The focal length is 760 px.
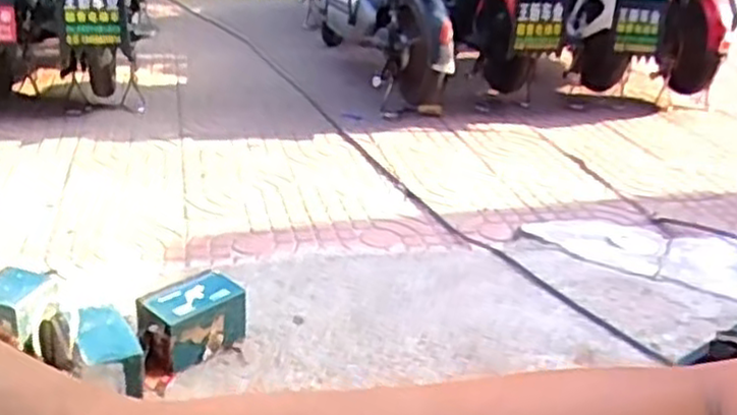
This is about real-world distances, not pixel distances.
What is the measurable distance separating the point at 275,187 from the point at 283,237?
284mm

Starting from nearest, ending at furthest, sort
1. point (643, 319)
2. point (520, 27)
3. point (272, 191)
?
point (643, 319) → point (272, 191) → point (520, 27)

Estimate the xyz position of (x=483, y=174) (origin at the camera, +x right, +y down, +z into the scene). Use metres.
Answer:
(0.338, -0.098, 2.254)

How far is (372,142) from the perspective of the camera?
2.40 metres

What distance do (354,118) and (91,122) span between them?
2.833 feet

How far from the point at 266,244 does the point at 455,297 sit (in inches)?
18.67

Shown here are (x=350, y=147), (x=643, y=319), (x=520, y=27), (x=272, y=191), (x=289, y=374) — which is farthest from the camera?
(x=520, y=27)

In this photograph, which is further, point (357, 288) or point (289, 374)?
point (357, 288)

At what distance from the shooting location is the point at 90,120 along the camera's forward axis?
2.38 metres

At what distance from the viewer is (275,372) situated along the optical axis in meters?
1.27

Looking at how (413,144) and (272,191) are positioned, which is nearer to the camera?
(272,191)

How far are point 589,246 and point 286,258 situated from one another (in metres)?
0.71

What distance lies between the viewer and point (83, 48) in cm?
224.4

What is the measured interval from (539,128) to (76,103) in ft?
5.12

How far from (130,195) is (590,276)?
1120mm

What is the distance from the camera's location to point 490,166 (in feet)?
7.63

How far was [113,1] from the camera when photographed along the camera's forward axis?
84.95 inches

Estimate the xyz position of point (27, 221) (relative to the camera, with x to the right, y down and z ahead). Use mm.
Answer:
(-783, 32, 1756)

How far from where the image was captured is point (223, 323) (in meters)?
1.25

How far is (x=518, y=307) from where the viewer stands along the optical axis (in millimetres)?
1505

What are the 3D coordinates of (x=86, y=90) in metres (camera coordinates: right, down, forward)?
(-0.903, -0.376, 2.440)

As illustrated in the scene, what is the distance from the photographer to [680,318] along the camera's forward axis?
1.50 m

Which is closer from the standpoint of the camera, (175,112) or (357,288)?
(357,288)
